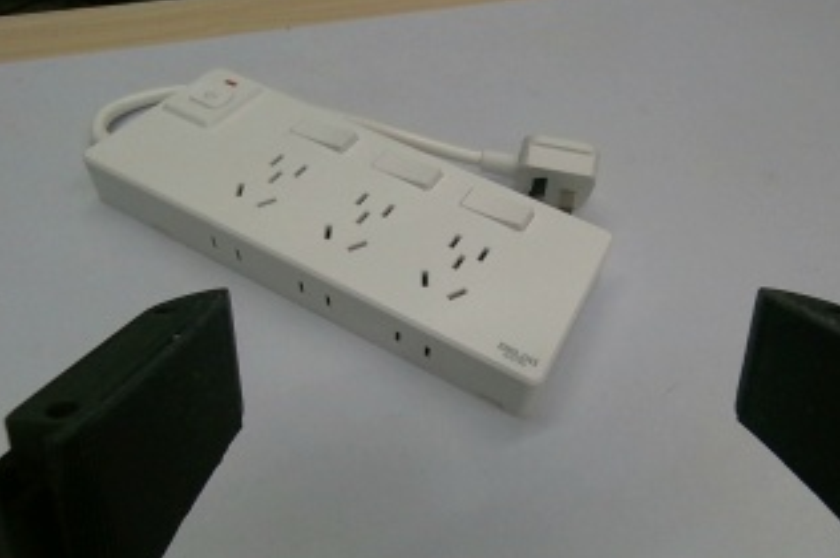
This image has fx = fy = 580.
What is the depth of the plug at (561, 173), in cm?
26.1
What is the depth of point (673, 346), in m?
0.239
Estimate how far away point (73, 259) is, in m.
0.239
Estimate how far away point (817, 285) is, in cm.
26.7
